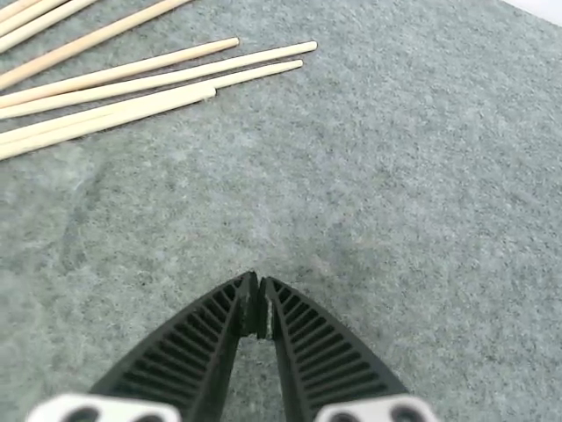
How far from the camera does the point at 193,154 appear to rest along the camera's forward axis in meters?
0.201

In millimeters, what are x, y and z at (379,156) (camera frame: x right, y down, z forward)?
(61, -32, 233)

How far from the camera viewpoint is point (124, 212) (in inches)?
7.06

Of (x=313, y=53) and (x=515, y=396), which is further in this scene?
(x=313, y=53)

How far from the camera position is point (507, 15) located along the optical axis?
350 mm

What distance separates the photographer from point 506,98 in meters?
0.293

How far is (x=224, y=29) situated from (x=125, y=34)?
5.9cm

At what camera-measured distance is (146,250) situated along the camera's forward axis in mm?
175

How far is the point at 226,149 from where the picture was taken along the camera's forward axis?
207mm

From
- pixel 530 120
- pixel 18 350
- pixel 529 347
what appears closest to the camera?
pixel 18 350

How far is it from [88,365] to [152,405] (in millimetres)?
91

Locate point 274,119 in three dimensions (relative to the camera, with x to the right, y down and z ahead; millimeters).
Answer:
(-1, -52, 224)

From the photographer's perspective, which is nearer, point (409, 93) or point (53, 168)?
point (53, 168)

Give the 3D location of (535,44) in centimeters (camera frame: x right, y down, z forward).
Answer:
(22.2, -14.2, 34.1)

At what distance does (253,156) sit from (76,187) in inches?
3.34

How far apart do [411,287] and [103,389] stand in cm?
15.7

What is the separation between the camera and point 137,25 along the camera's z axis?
23.0 centimetres

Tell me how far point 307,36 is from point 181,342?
0.226m

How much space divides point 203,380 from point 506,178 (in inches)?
9.47

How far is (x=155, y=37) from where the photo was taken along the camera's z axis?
228 millimetres

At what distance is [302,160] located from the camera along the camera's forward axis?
0.217 m

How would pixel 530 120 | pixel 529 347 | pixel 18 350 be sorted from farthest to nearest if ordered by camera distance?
pixel 530 120 > pixel 529 347 > pixel 18 350

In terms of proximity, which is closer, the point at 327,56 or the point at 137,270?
the point at 137,270
